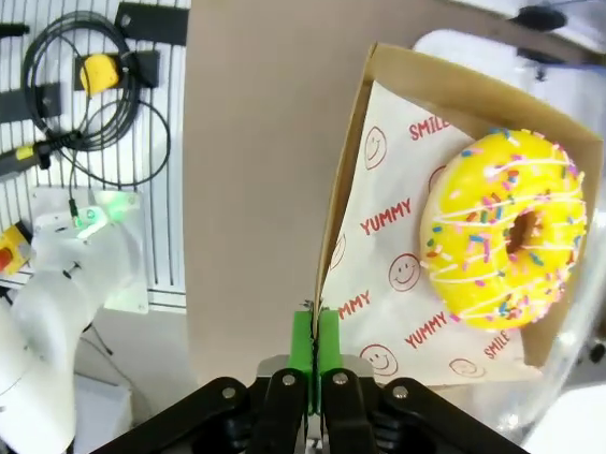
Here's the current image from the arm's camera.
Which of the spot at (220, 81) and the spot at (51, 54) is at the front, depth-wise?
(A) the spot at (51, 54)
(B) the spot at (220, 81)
B
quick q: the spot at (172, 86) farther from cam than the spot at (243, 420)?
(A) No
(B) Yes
B
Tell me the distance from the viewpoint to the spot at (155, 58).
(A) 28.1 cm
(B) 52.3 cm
B
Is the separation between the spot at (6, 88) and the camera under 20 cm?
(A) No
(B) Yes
A
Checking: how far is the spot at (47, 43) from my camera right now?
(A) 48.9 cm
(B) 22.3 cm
A
